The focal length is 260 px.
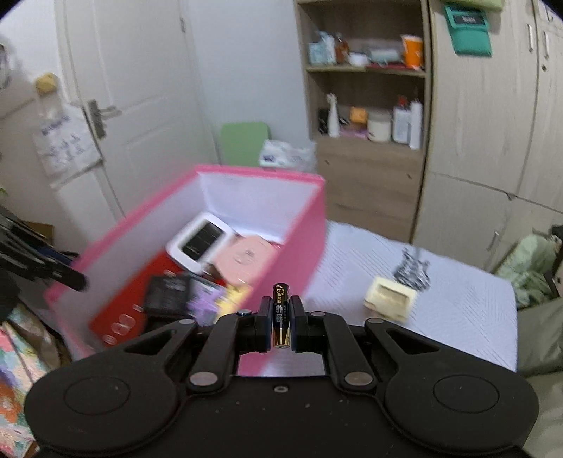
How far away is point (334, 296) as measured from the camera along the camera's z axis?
30.4 centimetres

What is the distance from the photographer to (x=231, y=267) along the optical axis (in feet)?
1.008

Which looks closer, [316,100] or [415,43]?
[415,43]

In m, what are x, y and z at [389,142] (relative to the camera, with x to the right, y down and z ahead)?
(0.453, -0.415, 0.952)

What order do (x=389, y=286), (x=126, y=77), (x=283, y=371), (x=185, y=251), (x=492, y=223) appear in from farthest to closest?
(x=126, y=77), (x=492, y=223), (x=185, y=251), (x=389, y=286), (x=283, y=371)

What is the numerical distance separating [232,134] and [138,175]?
68.4 cm

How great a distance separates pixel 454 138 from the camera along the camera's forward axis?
71.4 centimetres

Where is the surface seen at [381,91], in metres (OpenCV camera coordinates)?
(0.471, -0.703, 0.994)

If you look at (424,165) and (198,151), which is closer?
(424,165)

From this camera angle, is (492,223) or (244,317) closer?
(244,317)

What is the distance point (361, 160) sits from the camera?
39.20 inches

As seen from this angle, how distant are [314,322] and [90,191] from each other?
135.4 cm

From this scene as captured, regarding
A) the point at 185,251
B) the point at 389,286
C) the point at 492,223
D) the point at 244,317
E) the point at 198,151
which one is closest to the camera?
the point at 244,317

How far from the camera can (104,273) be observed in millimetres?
263

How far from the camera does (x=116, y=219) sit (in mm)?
1196

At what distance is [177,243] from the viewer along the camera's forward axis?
0.338 metres

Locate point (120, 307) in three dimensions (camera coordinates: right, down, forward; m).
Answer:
(-0.196, 0.079, 0.271)

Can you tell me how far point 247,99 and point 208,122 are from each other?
0.348 meters

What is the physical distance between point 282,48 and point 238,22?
329 mm

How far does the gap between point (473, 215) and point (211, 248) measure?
100.0 cm

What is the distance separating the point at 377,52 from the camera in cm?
78.1

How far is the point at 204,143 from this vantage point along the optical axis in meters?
1.639

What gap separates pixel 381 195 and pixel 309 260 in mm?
881
